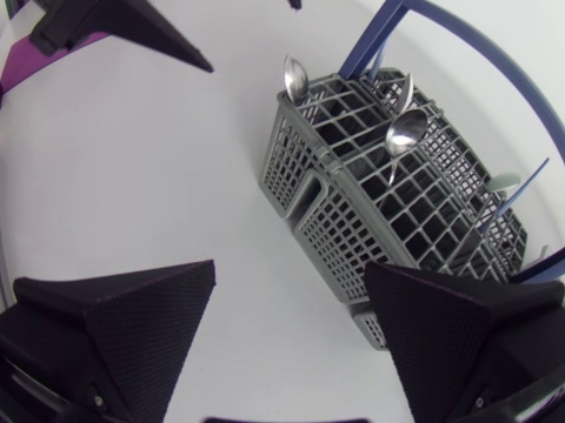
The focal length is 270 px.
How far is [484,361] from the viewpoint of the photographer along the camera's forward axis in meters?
0.036

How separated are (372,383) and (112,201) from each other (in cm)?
31.1

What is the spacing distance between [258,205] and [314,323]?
0.413 feet

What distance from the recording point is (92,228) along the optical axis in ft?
0.701

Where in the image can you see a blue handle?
[556, 126]

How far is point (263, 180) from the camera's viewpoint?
0.256m

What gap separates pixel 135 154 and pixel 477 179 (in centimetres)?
33.7

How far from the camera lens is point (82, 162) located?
9.28 inches

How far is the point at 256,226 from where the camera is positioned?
0.254 metres

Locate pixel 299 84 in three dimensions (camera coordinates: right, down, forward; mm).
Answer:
(11, -83, 159)

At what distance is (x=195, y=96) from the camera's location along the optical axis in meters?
0.304

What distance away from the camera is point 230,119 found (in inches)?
11.80

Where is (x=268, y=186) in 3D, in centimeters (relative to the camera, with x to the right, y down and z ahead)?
(-1.3, -2.4, 25.0)

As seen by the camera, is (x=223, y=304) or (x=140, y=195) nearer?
(x=223, y=304)

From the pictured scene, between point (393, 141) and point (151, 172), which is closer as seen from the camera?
point (393, 141)

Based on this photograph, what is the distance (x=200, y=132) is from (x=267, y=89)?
4.57 inches

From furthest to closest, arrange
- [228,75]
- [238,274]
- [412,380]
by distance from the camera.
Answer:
[228,75] → [238,274] → [412,380]

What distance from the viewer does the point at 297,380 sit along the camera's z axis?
0.202m
